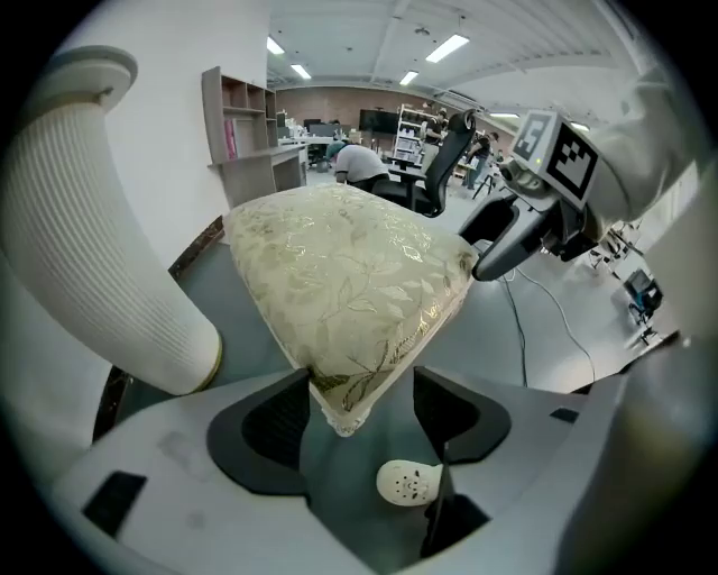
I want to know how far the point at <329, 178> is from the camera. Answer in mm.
2836 millimetres.
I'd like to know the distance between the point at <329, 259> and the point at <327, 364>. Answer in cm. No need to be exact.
7 centimetres.
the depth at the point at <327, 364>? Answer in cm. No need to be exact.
9 centimetres.
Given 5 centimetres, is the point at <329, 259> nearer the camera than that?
No.
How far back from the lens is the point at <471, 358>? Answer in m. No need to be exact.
0.50 metres.
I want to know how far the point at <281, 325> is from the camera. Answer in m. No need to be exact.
0.10 metres.
